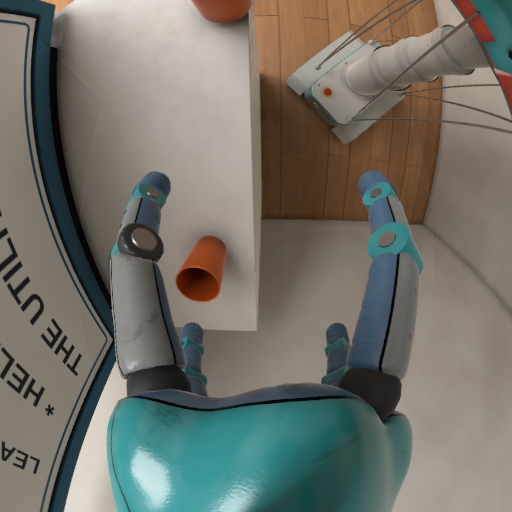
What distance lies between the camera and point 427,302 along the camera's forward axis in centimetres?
68.5

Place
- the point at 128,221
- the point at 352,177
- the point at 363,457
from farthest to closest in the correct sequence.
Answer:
the point at 352,177 → the point at 128,221 → the point at 363,457

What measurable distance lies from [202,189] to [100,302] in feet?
1.06

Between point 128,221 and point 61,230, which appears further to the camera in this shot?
point 61,230

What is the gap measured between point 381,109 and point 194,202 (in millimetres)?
1107

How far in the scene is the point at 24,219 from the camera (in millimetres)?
202

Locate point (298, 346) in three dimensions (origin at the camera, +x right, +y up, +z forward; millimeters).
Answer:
(118, -252, 590)

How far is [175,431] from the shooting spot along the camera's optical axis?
2.8cm

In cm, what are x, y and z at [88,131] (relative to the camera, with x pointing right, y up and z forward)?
(-26.2, 19.5, 24.8)

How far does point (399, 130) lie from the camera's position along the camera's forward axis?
39.08 inches

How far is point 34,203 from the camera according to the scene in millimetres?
219

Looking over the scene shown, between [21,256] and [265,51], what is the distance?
4.194ft

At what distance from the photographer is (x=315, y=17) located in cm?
68.3

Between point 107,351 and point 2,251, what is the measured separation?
32.0 cm

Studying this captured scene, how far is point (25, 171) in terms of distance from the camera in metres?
0.19

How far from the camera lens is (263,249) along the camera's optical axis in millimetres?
1043

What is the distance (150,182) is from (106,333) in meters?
0.47

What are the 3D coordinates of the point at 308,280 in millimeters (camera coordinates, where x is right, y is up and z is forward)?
(199, -93, 841)

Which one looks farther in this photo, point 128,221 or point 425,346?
point 425,346

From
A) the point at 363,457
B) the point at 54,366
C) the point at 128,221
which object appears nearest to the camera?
the point at 363,457

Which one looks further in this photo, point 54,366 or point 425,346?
point 425,346

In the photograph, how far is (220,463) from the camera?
22mm

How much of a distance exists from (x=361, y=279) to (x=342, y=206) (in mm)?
601
